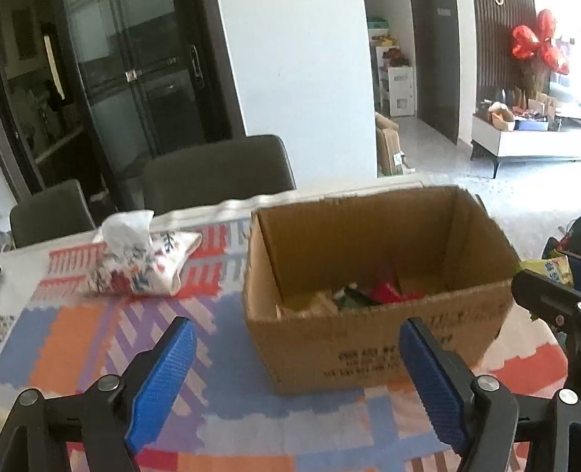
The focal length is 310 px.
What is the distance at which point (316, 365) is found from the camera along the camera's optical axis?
0.253 m

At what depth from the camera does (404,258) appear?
14.38 inches

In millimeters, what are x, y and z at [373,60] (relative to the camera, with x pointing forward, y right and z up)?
(3319, 1021, 2178)

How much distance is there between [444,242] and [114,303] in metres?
0.512

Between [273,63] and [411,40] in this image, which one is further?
[411,40]

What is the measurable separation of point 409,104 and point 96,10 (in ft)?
10.470

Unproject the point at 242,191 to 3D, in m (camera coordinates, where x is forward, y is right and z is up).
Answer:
(0.698, -0.110, 0.101)

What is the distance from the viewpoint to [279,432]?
0.890 ft

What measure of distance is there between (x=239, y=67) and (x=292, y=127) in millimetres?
362

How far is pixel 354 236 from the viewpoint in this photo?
1.123 ft

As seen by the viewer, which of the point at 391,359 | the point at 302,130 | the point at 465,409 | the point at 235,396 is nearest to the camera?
the point at 465,409

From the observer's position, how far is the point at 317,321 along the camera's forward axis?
0.686ft

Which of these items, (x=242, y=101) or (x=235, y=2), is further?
(x=242, y=101)

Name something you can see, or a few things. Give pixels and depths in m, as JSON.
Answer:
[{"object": "open cardboard box", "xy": [381, 340], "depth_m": 0.228}, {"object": "floral tissue pouch", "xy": [145, 261], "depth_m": 0.445}]

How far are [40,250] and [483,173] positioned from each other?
258.4cm

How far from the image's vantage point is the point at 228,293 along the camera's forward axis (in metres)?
0.445

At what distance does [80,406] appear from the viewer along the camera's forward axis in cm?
6.4

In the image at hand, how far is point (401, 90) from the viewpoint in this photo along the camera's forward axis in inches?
120.51
